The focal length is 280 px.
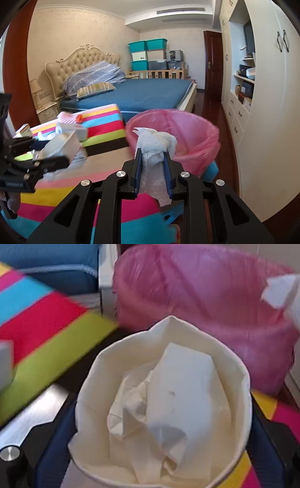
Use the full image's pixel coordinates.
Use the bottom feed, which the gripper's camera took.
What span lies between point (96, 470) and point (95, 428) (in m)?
0.017

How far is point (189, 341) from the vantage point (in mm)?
120

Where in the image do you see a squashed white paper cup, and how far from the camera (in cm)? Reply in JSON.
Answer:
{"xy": [162, 414], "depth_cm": 9.5}

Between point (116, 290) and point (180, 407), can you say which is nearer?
point (180, 407)

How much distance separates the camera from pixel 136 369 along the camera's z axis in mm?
118

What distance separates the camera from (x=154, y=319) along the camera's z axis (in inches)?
10.31

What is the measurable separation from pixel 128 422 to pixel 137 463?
0.052 ft

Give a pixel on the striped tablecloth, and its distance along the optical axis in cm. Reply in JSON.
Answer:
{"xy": [52, 324], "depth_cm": 28.5}

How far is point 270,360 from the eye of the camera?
0.252 meters

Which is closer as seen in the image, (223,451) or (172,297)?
(223,451)

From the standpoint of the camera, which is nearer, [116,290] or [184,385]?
[184,385]

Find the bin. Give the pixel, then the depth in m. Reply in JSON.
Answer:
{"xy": [197, 296], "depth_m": 0.452}

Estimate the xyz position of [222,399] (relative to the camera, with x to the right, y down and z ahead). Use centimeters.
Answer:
(2.8, 1.3, 10.6)

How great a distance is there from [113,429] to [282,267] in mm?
350

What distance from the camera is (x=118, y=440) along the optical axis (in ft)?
0.330

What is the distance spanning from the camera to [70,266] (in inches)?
29.79

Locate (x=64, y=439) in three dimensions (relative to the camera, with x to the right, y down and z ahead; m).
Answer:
(-0.031, 0.027, 0.096)

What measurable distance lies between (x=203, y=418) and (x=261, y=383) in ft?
0.604

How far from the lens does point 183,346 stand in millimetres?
112

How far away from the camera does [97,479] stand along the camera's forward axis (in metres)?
0.089
